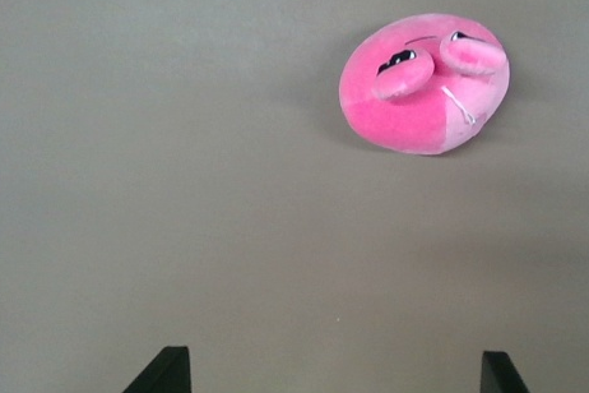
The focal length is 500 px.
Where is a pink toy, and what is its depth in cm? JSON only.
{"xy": [423, 82], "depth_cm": 44.7}
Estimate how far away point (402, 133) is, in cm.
52.0
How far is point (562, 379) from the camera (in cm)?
67.7
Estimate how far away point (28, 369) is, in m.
0.729
